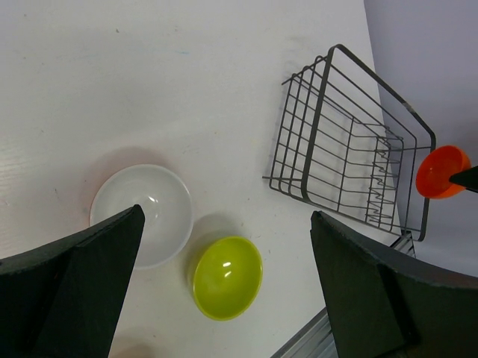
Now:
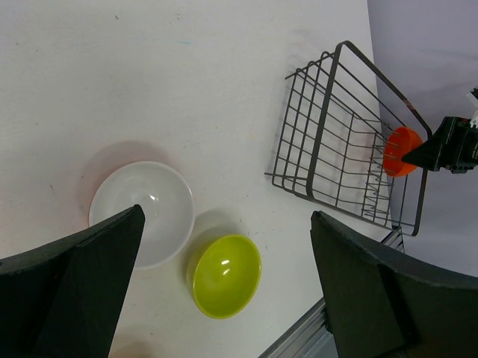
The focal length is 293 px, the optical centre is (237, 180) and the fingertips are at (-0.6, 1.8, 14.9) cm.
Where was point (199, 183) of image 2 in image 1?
[200, 187]
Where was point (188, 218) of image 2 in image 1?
[187, 220]
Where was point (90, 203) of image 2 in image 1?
[91, 205]
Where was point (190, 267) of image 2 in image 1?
[190, 269]
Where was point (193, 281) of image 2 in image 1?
[193, 282]
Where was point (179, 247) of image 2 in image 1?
[179, 248]
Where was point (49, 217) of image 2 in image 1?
[53, 219]
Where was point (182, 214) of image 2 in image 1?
[182, 216]
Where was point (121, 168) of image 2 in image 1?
[121, 171]
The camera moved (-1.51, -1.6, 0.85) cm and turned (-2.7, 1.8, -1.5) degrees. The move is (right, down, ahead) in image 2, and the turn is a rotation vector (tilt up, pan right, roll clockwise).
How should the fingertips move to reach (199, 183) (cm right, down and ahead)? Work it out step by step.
Match in image 1: (200, 187)
Lens distortion: small
Corrected for the turn = (200, 187) rotated by (2.7, -1.8, 1.5) degrees = (191, 172)
Shift in y = 172 - 183 = -11 px
Pixels from centre = 172 - 180 = -8 px
Depth = (focal length · move down - pixels from centre · move ahead) / shift = (293 · (-1.6) - (-8) · 0.85) / (-11) = (-468.8 - (-6.8)) / (-11) = -462 / (-11) = 42.0 cm
Right of the camera = (x - centre x) · depth / focal length = (199 - 237) · 42.0 / 293 = -5.4 cm
Down from the camera = (y - centre y) · depth / focal length = (183 - 180) · 42.0 / 293 = 0.4 cm
Offset = (right, down, depth) - fingertips = (-5.4, 0.4, 42.0) - (-0.6, 1.8, 14.9) = (-4.8, -1.4, 27.1) cm
Between the fingers? no
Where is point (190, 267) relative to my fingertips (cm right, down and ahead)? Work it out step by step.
Match in image 1: (190, 269)
Lens distortion: small
Corrected for the turn = (190, 269) rotated by (2.7, -1.8, 1.5) degrees = (179, 253)
Shift in y = 253 - 267 = -14 px
Pixels from centre = 253 - 180 = 73 px
Depth = (focal length · move down - pixels from centre · move ahead) / shift = (293 · (-1.6) - 73 · 0.85) / (-14) = (-468.8 - 62.05) / (-14) = -530.85 / (-14) = 37.9 cm
Right of the camera = (x - centre x) · depth / focal length = (190 - 237) · 37.9 / 293 = -6.1 cm
Down from the camera = (y - centre y) · depth / focal length = (267 - 180) · 37.9 / 293 = 11.3 cm
Offset = (right, down, depth) - fingertips = (-6.1, 11.3, 37.9) - (-0.6, 1.8, 14.9) = (-5.5, 9.5, 23.0) cm
Between the fingers? no
